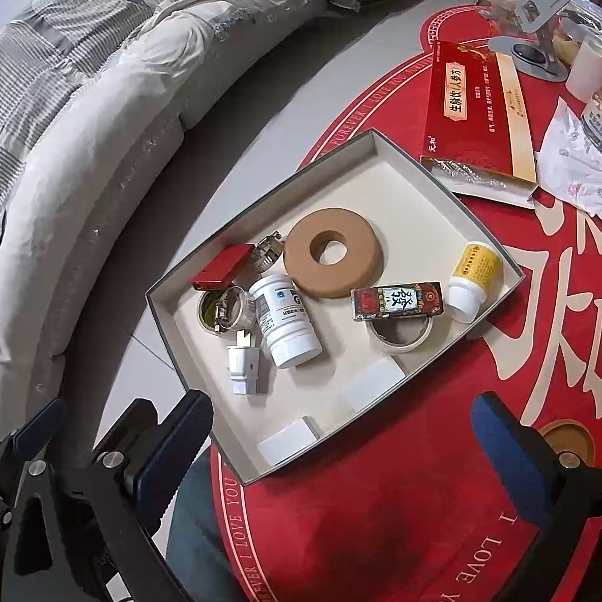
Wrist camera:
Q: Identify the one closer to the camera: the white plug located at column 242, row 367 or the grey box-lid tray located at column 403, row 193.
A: It looks like the white plug is nearer.
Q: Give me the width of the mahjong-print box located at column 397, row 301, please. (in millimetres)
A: 25 millimetres or so.
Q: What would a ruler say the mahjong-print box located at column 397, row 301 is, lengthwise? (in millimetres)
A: 67 millimetres or so.
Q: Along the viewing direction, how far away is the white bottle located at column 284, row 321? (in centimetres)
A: Approximately 23.3 centimetres.
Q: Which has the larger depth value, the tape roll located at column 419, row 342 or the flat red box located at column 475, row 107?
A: I think the flat red box.
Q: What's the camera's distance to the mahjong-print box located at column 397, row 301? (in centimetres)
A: Somewhere near 22.5 centimetres.
